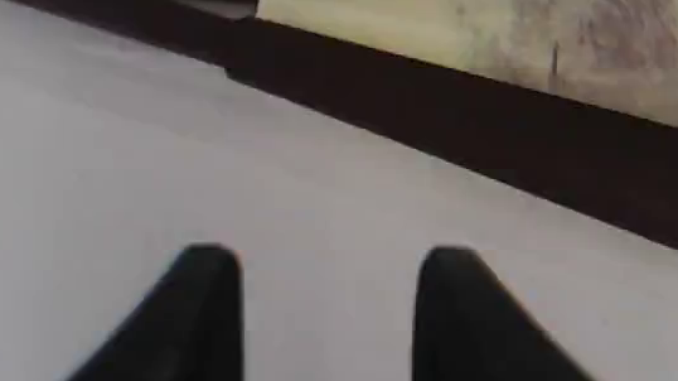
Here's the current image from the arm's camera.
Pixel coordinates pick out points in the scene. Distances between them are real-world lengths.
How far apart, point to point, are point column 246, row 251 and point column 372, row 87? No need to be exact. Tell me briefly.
roughly 2 inches
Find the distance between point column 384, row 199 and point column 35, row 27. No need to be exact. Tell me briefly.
Around 4 inches.
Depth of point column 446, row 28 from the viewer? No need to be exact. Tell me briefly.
Depth: 9 inches.
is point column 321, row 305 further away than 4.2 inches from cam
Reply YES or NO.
YES
